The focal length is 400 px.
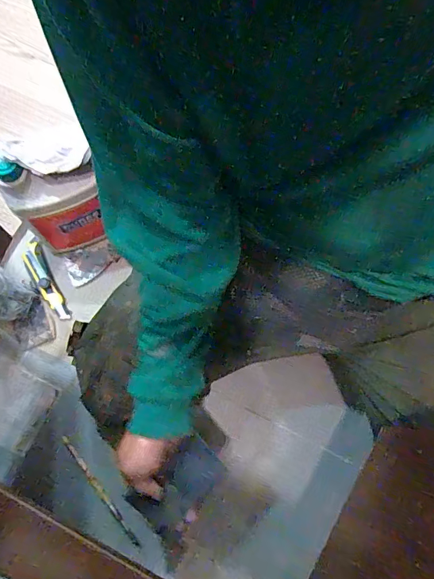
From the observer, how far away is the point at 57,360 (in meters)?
0.700

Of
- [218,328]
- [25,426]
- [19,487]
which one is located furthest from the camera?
[25,426]

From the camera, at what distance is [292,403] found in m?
0.693

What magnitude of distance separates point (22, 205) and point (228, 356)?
0.381 metres

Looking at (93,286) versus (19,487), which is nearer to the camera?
(19,487)

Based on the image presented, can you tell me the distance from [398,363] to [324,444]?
0.262 meters

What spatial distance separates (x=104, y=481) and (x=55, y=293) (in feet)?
1.132

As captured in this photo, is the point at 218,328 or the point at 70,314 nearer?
the point at 218,328

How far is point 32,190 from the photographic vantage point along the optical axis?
22.88 inches

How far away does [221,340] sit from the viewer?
1.540 feet

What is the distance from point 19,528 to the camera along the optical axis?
569 mm

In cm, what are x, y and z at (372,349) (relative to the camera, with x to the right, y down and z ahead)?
(19.1, 7.5, 50.3)

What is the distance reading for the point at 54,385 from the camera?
69.2 centimetres

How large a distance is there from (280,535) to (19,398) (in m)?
0.498

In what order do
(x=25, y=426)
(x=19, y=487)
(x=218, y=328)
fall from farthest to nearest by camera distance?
(x=25, y=426) → (x=19, y=487) → (x=218, y=328)

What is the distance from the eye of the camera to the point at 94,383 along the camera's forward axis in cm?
57.9

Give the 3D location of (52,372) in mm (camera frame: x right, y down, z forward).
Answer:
(-302, 153, 696)

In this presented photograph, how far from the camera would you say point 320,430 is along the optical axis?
685mm

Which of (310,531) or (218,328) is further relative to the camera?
(310,531)

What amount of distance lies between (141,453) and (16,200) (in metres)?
0.406

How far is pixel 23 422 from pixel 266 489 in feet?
1.423

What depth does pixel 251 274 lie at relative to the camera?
0.442 metres

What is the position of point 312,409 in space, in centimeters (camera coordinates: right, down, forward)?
(16.4, 21.0, 69.4)
